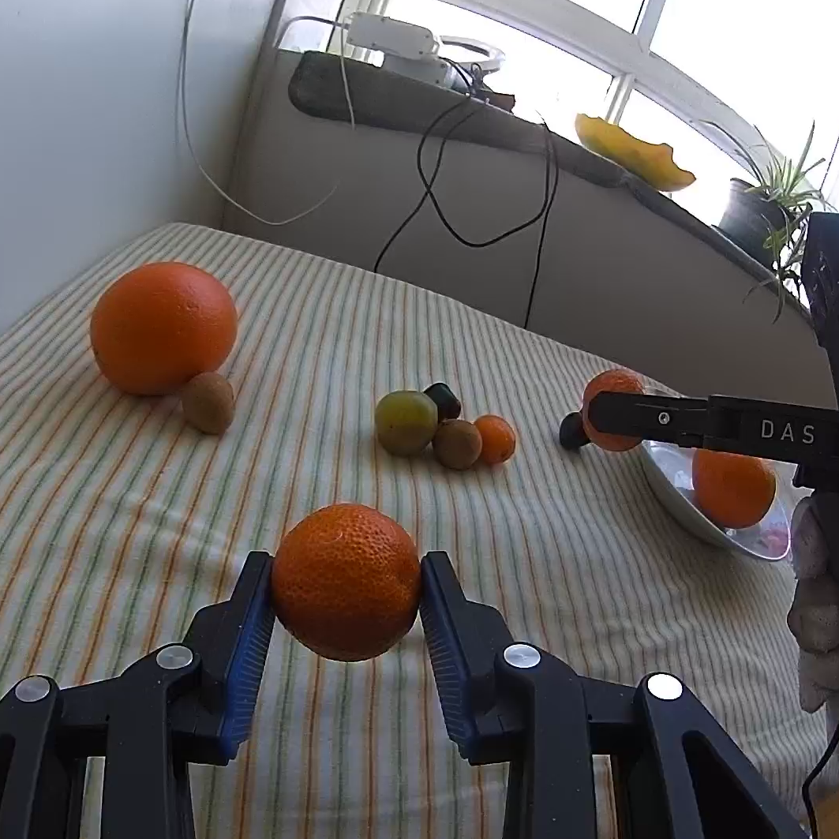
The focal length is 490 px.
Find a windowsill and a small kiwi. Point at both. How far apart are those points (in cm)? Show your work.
Windowsill: pixel (386, 99), depth ≈ 46.2 cm
Small kiwi: pixel (456, 444), depth ≈ 24.1 cm
Offset in the image plane ≈ 39.9 cm
Depth offset = 46.2 - 24.1 = 22.1 cm
Total distance = √(offset in the image plane² + depth offset²) = √(39.9² + 22.1²) = 45.6 cm
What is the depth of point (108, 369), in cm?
20.3
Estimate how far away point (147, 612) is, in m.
0.145
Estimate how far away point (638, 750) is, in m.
0.054
